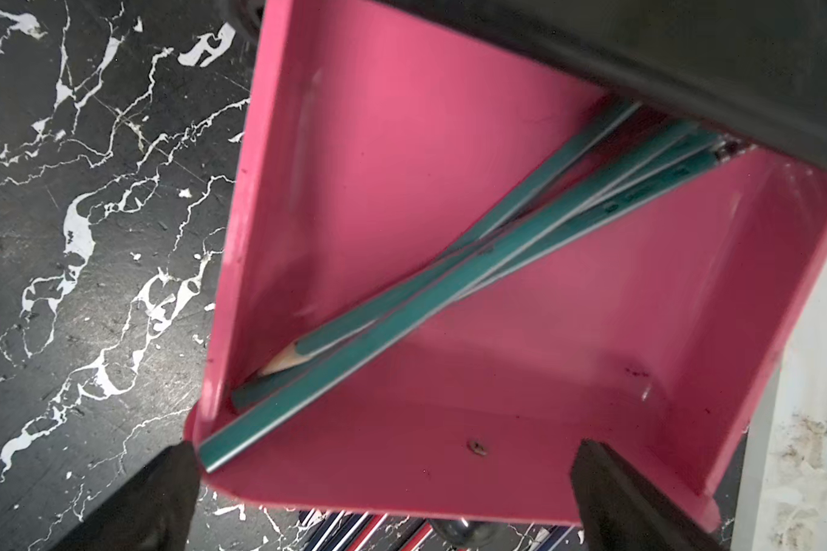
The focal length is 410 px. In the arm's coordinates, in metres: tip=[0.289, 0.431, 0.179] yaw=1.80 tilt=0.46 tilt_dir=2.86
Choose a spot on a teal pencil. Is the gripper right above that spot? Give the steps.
Teal pencil: at (533, 228)
Going straight down, the gripper lands at: (360, 384)
Error right in the image ~ 0.050 m
Error up in the image ~ 0.051 m
Image right, in the arm's axes = (cos(yaw), sin(yaw)) = (cos(1.80), sin(1.80)) = (-0.227, 0.974)
Image up, in the arm's axes = (-sin(yaw), cos(yaw)) = (-0.974, -0.227)
Move = error right * image right + error up * image up = 0.050 * (-0.227, 0.974) + 0.051 * (-0.974, -0.227) = (-0.061, 0.037) m
Target = tip + move = (0.289, 0.431) + (-0.061, 0.037) = (0.228, 0.468) m
Length of the move = sqrt((-0.061)**2 + 0.037**2) = 0.071 m
Lined up (within 0.02 m)? 0.071 >= 0.02, so no
